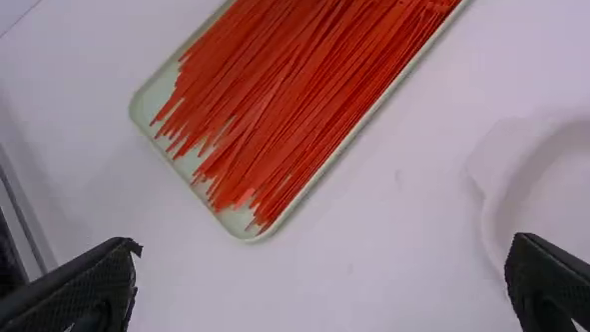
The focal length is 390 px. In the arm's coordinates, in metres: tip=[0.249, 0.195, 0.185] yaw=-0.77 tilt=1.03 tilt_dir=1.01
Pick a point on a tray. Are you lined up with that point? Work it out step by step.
Tray: pixel (150, 99)
Where the gripper would land, going straight down: (426, 317)
Error right in the picture ~ -0.286 m
Error up in the picture ~ 0.236 m
Picture right, in the arm's axes = (cos(yaw), sin(yaw)) = (cos(-0.77), sin(-0.77)) = (0.718, -0.696)
Picture up, in the arm's axes = (-sin(yaw), cos(yaw)) = (0.696, 0.718)
Move = error right * picture right + error up * picture up = -0.286 * (0.718, -0.696) + 0.236 * (0.696, 0.718) = (-0.041, 0.369) m
New position = tip + move = (0.249, 0.195) + (-0.041, 0.369) = (0.208, 0.564) m
Length of the move = sqrt((-0.041)**2 + 0.369**2) = 0.371 m
Lined up (within 0.02 m)? 0.371 >= 0.02, so no
